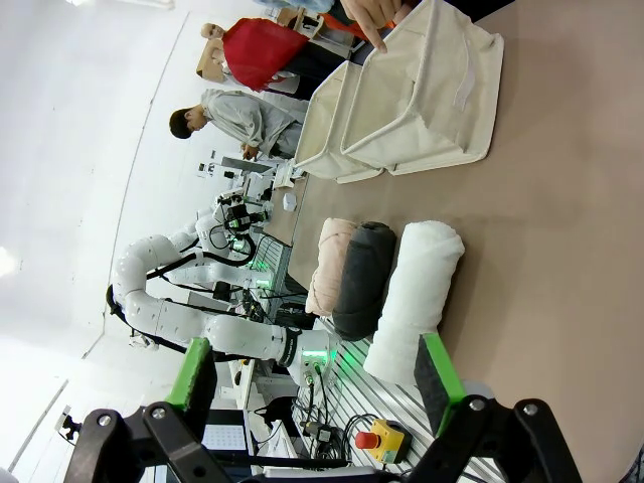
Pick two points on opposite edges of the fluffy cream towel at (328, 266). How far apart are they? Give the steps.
Real span: about 20.7 cm
Edges: (316, 313), (342, 219)
Apparent span = sqrt((342 - 316)^2 + (313 - 219)^2) = 98 px
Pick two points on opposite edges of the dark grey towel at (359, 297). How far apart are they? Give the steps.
Real span: about 20.6 cm
Edges: (350, 339), (377, 223)
Apparent span = sqrt((377 - 350)^2 + (339 - 223)^2) = 119 px
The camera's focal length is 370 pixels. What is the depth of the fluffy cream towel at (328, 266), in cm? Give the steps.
Depth = focal length * real span / apparent span = 370 * 20.7 / 98 = 78.2 cm
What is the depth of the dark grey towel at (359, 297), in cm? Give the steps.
Depth = focal length * real span / apparent span = 370 * 20.6 / 119 = 64.1 cm
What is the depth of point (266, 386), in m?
2.62
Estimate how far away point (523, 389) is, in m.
0.32
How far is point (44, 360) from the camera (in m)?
3.38
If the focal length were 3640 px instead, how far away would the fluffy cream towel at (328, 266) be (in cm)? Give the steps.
Depth = focal length * real span / apparent span = 3640 * 20.7 / 98 = 768.9 cm
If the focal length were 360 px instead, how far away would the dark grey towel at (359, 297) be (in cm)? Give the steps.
Depth = focal length * real span / apparent span = 360 * 20.6 / 119 = 62.3 cm
